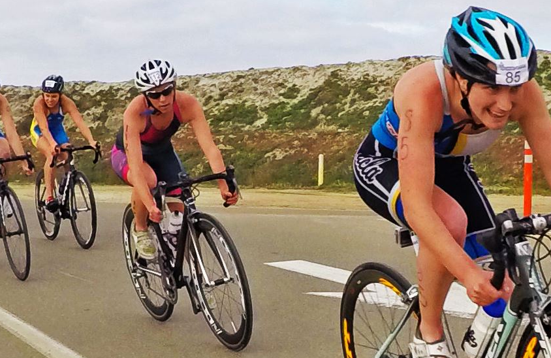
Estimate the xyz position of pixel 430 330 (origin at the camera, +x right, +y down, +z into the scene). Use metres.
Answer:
(0.62, 0.61, 4.23)

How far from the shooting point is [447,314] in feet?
25.7

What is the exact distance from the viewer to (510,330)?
3.81m

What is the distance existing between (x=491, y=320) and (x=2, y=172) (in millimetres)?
8093

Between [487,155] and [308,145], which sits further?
[308,145]

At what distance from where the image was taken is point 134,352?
696cm

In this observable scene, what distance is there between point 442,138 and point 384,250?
8.33 metres

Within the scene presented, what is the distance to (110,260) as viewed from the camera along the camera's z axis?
1155 cm

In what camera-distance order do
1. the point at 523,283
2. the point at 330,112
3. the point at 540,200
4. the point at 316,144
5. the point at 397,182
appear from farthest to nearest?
the point at 330,112 → the point at 316,144 → the point at 540,200 → the point at 397,182 → the point at 523,283

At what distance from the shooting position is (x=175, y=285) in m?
7.74

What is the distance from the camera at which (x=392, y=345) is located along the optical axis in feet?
15.2

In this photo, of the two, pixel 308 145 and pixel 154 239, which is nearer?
pixel 154 239

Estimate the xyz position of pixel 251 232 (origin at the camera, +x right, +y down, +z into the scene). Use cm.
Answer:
(-34, 73, 1438)

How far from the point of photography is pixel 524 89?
12.8ft

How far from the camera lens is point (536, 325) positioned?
3.57m

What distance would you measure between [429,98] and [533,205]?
17.2 metres

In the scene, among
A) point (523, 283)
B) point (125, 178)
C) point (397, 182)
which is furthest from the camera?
point (125, 178)

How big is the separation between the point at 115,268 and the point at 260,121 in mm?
37953

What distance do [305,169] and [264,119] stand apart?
1845 cm

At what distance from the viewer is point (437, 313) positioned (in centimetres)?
424

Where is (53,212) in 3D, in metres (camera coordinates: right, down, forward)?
(-2.82, 0.42, 13.23)

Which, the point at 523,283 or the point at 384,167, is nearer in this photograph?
the point at 523,283

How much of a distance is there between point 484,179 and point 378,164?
22.5 metres
